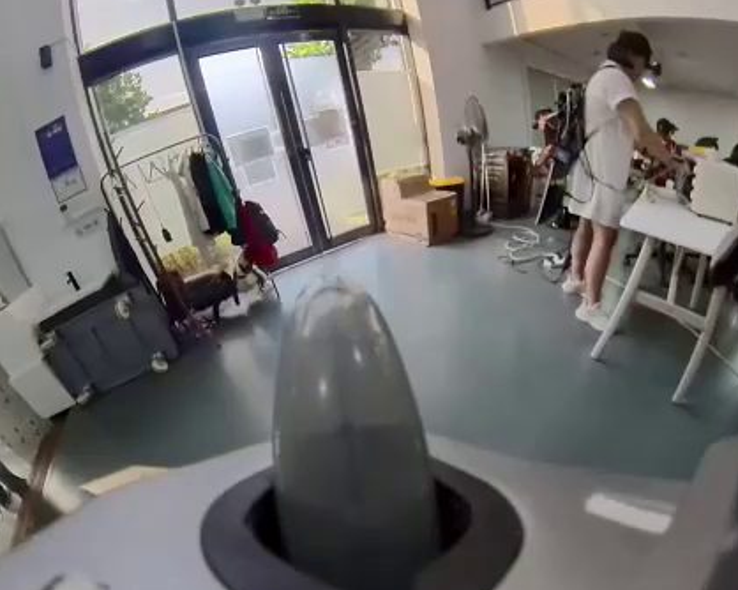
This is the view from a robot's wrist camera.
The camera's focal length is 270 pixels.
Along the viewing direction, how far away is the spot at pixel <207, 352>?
The spot at pixel <207, 352> sits about 1.59 meters away.

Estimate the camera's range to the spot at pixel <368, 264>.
The camera is 2.33 meters from the spot at pixel <368, 264>.

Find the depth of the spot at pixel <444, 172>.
The camera is 2.77 meters from the spot at pixel <444, 172>.

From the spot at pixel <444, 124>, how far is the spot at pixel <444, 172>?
Around 0.51 meters.

